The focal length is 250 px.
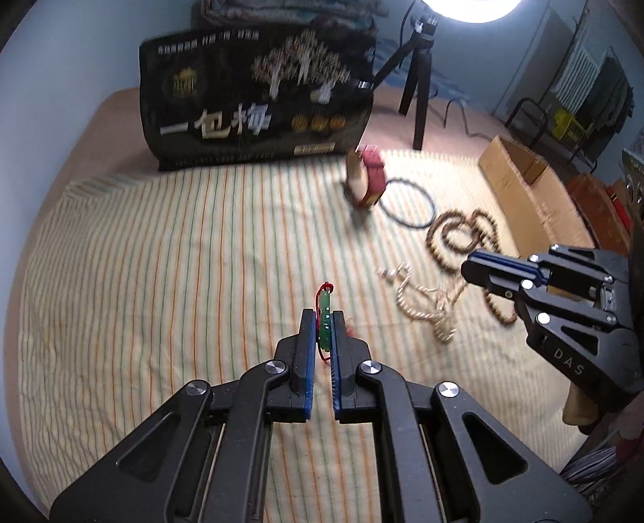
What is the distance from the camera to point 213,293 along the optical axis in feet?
0.580

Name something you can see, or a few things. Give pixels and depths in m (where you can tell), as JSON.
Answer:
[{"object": "necklace", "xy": [422, 300]}, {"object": "green pendant", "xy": [325, 323], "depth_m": 0.118}]

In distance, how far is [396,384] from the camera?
7.2 centimetres

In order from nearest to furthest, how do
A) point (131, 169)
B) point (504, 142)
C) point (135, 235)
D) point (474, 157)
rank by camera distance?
1. point (135, 235)
2. point (131, 169)
3. point (504, 142)
4. point (474, 157)

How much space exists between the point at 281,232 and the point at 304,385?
0.155 m

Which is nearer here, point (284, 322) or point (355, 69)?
point (284, 322)

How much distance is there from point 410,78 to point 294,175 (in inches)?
10.47

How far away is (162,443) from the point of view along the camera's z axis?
47 millimetres

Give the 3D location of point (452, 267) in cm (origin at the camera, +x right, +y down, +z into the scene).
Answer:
(12.5, 0.6, 22.0)

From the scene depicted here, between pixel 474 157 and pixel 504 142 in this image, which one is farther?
pixel 474 157

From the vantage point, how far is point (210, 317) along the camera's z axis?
6.58 inches

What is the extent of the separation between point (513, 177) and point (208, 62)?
0.369 m

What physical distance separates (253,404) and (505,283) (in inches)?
5.77

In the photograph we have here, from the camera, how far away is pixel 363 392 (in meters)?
0.073

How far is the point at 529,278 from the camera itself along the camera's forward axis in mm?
116

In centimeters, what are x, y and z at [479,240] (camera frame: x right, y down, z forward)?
(17.7, -2.3, 24.5)

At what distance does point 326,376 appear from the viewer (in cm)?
16.3

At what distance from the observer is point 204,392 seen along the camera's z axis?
6.5 centimetres
